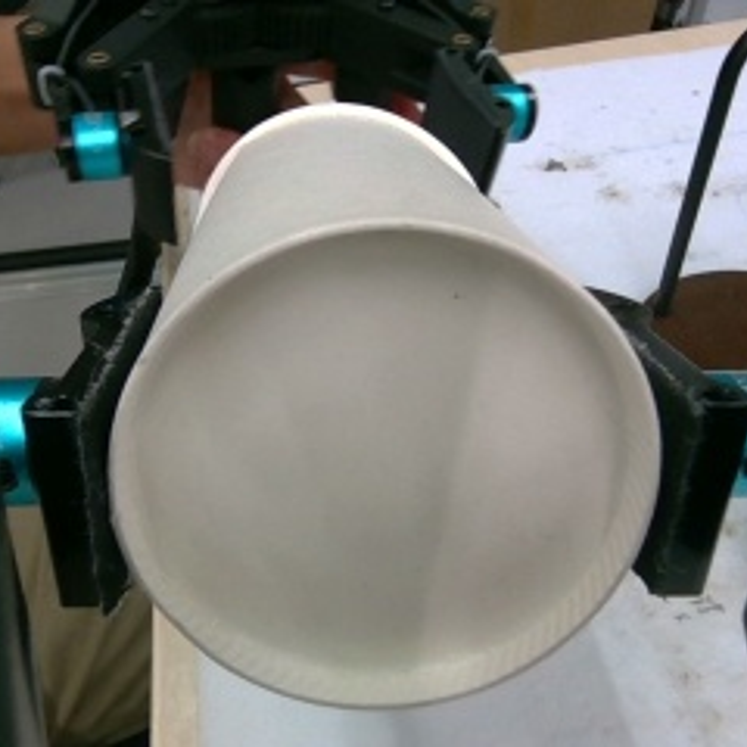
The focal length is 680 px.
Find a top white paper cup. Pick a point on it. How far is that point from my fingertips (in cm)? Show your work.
Where the fingertips would meet: at (357, 424), depth ≈ 11.2 cm
Top white paper cup: at (384, 465), depth ≈ 7.3 cm
Forward = object depth - fingertip depth = 7.3 - 11.2 = -3.9 cm
Right of the fingertips ≈ 0.0 cm
Down from the fingertips ≈ 0.2 cm
Straight-line distance = √(forward² + right² + down²) = √((-3.9)² + 0.0² + 0.2²) = 3.9 cm
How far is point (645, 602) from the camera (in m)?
0.21
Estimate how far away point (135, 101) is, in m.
0.15
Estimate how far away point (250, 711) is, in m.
0.20
